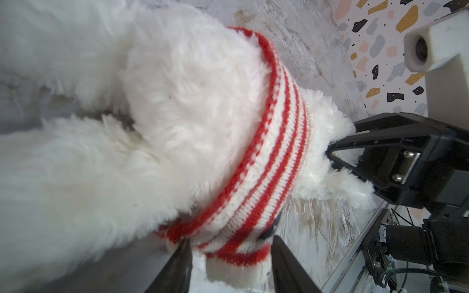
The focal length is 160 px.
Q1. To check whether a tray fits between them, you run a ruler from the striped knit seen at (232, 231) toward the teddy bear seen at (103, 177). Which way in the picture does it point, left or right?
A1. Left.

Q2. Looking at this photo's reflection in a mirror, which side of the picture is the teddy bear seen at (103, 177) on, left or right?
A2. Right.

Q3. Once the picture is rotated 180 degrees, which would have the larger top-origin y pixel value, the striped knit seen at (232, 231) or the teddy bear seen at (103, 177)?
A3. The teddy bear.

